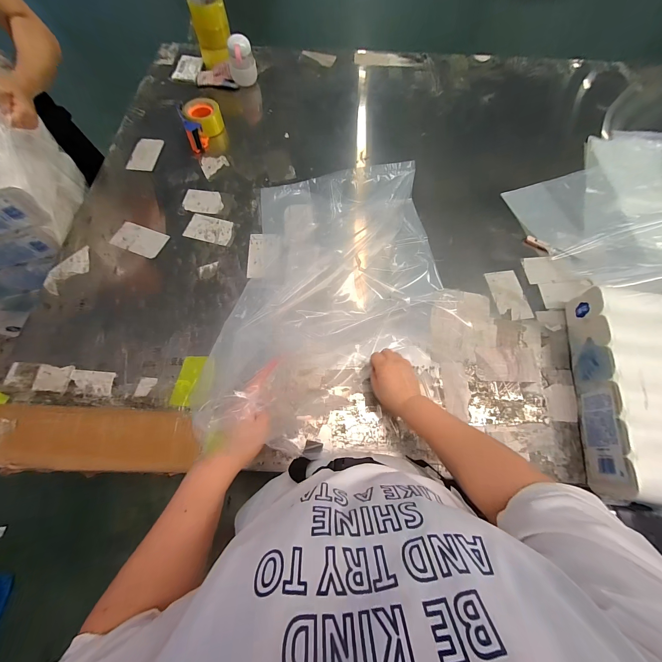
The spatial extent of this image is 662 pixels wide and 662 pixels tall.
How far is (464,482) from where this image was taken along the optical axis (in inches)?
14.82

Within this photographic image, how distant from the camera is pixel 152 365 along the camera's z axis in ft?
1.886

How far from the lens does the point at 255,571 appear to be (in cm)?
20.6

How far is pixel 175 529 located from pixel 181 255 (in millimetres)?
586

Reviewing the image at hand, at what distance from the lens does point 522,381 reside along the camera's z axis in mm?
586

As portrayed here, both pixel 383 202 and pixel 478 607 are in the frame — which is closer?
pixel 478 607

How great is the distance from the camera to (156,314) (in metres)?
0.625

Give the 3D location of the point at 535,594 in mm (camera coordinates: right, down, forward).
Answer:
(134, 172, 186)

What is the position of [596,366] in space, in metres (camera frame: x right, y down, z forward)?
(0.503, 0.067, 0.539)

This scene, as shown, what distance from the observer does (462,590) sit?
187 mm

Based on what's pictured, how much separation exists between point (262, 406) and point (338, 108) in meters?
0.960

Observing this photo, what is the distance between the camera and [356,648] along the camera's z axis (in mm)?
165

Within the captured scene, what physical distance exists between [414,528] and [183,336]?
1.820 feet

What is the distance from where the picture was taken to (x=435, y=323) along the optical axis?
63.0 cm

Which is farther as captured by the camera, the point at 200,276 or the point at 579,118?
the point at 579,118

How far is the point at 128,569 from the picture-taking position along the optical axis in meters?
0.288

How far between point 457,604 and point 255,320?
1.255 feet

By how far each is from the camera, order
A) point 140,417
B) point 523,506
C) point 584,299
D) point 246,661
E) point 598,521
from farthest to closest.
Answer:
point 584,299 > point 140,417 > point 523,506 > point 598,521 > point 246,661

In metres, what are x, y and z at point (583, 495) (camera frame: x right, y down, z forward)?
(0.264, 0.173, 0.298)

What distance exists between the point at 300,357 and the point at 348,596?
415 millimetres

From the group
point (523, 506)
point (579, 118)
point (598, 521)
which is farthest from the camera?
point (579, 118)

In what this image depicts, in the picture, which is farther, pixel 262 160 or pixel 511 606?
pixel 262 160

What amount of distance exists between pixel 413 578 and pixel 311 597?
2.82 inches
